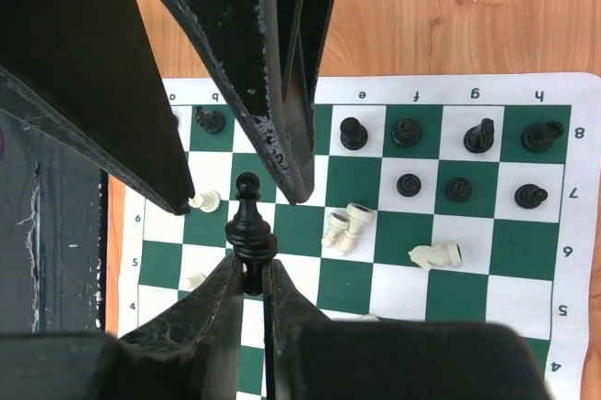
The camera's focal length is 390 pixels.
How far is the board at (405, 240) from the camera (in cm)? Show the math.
Physical span ≈ 33.3 cm
Opposite edges: (125, 217), (592, 256)
Span in the image = √((592 - 125)² + (256 - 217)²) = 469 px
Depth = focal length × physical span / span in the image = 390 × 33.3 / 469 = 27.7 cm
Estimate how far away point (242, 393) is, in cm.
30.3
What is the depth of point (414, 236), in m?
0.27
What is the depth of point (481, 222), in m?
0.26
